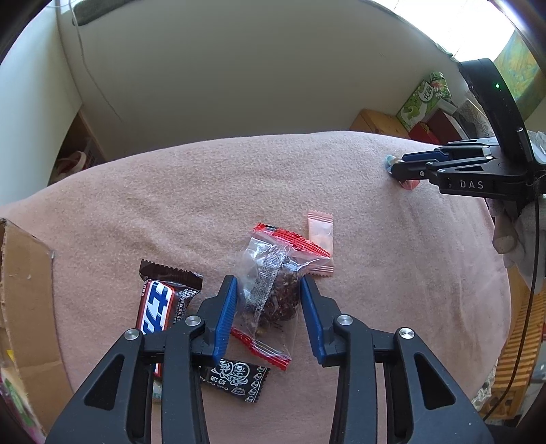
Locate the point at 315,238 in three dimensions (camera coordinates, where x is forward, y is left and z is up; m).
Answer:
(0.148, -0.033, -0.009)

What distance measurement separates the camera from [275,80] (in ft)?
1.624

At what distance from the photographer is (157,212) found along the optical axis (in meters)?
0.138

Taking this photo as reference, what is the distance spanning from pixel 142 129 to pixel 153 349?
2.137 feet

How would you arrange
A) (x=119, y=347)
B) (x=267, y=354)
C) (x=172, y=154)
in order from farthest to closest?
(x=172, y=154) → (x=267, y=354) → (x=119, y=347)

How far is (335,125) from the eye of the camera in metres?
0.730

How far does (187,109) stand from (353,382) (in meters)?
0.653

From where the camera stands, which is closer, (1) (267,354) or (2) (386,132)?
(1) (267,354)

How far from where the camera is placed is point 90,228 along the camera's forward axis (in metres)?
0.122

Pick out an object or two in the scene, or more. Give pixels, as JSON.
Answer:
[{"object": "clear snack packet", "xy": [273, 290]}]

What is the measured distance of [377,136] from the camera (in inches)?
8.62

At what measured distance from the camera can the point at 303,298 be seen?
10.6cm

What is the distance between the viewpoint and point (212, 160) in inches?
6.43

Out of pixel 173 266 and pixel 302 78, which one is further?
pixel 302 78

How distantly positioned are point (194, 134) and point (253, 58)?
0.308 metres

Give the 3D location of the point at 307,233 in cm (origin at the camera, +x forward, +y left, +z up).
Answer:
(15.4, -2.9, -0.6)

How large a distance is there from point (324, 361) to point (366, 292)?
0.320 ft

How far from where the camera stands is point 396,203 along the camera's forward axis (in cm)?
18.0
